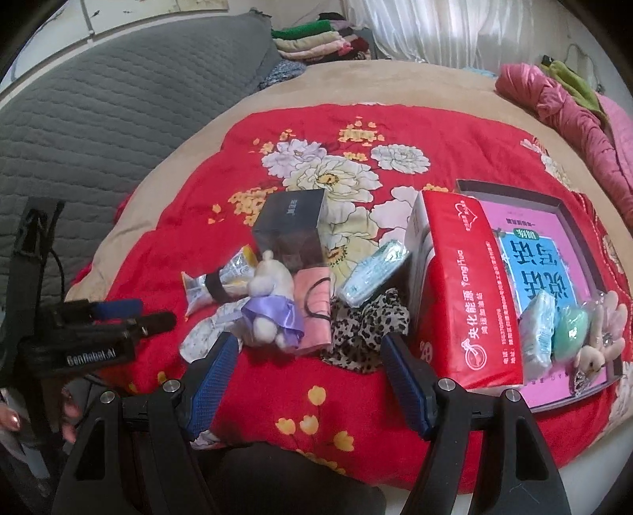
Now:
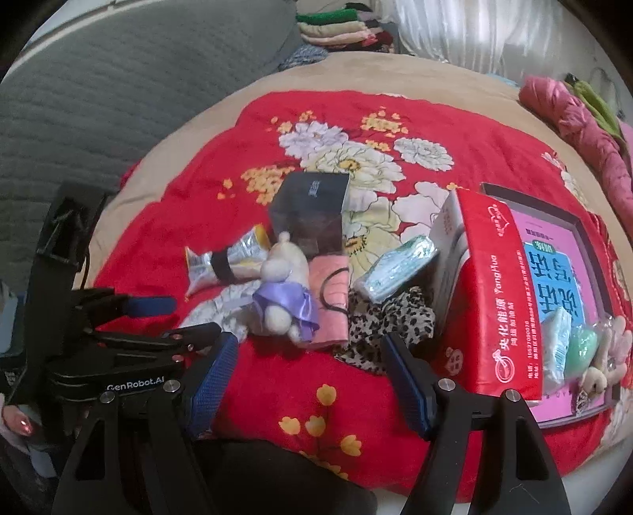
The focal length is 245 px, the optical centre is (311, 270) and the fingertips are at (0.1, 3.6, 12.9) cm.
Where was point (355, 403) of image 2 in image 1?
[345, 402]
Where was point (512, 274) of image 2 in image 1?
[481, 265]
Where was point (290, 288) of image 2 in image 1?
[274, 300]
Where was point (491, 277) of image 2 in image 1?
[457, 271]
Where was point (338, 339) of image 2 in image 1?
[322, 343]
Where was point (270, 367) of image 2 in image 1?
[263, 374]
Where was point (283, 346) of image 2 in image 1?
[273, 353]
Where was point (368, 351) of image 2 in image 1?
[353, 353]
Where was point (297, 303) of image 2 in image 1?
[282, 313]
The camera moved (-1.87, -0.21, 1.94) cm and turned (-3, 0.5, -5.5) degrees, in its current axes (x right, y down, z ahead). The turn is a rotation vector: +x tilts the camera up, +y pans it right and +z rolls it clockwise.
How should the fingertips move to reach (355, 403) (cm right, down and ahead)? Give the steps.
Same point in image 1: (345, 402)
Lens distortion: too large to triangulate
Depth by eye ≈ 17.0 cm
Right of the camera ≈ 3.5 cm
Down from the camera ≈ 10.4 cm
From the fingertips = (right, down, depth) - fingertips = (3.5, 10.4, 17.0) - (0.1, 3.6, 12.9) = (3.4, 6.8, 4.1) cm
Between the fingers? no
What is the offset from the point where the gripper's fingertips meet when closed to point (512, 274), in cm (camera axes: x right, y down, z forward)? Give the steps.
Same point in image 1: (481, 265)
Lens distortion: too large to triangulate
Depth by eye ≈ 13.0 cm
Right of the camera ≈ 14.2 cm
Down from the camera ≈ 0.2 cm
From the fingertips = (right, down, depth) - fingertips = (14.2, 0.2, 13.0) - (0.1, 3.6, 12.9) = (14.1, -3.4, 0.1) cm
Between the fingers? no
